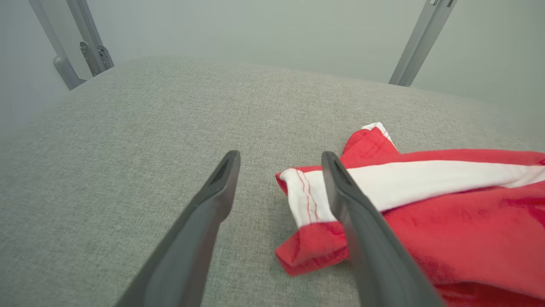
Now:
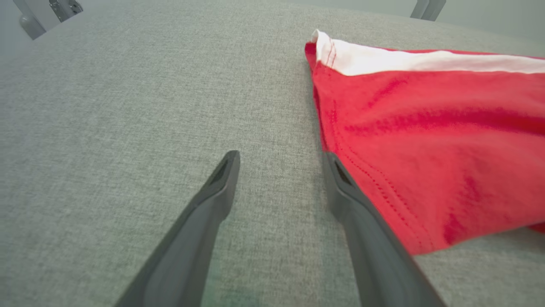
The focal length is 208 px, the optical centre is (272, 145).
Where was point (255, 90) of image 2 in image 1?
[258, 143]
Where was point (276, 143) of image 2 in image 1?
[271, 184]
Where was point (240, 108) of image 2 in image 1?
[246, 157]
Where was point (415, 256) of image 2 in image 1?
hidden
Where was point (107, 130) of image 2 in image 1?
[148, 169]
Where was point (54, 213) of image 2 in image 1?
[108, 229]
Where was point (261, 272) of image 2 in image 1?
[256, 276]
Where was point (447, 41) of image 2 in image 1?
[409, 107]
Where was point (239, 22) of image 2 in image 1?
[247, 87]
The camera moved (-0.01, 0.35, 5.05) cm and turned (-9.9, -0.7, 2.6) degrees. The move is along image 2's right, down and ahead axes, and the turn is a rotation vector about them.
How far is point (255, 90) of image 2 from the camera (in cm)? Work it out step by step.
Same point in image 1: (258, 143)
Lens distortion: small
With the camera's turn undone = (258, 143) rotated by (9.9, 0.7, -2.6) degrees = (259, 107)
Shift in y = 107 - 90 = 17 px
Pixels from centre = 107 - 145 = -38 px
Depth = (focal length * move down - pixels from centre * move ahead) / shift = (208 * 0.35 - (-38) * 5.05) / 17 = (72.8 - (-191.9)) / 17 = 264.7 / 17 = 15.6 cm
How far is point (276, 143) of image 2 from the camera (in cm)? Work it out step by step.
Same point in image 1: (271, 184)
Lens distortion: small
With the camera's turn undone = (271, 184) rotated by (9.9, 0.7, -2.6) degrees = (274, 148)
Shift in y = 148 - 143 = 5 px, too small to triangulate
Depth by eye ≈ 12.5 cm
